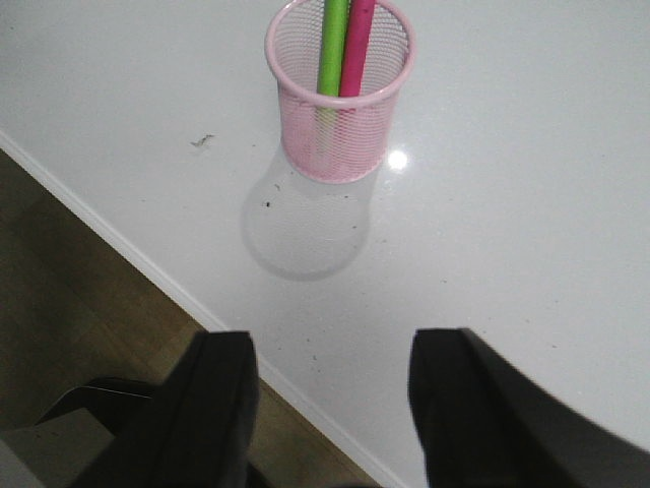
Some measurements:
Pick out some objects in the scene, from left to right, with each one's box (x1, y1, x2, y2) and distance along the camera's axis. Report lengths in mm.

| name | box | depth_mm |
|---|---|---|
| pink mesh cup | [265, 0, 414, 183] | 324 |
| green pen | [317, 0, 348, 97] | 310 |
| dark pink pen | [339, 0, 376, 97] | 308 |

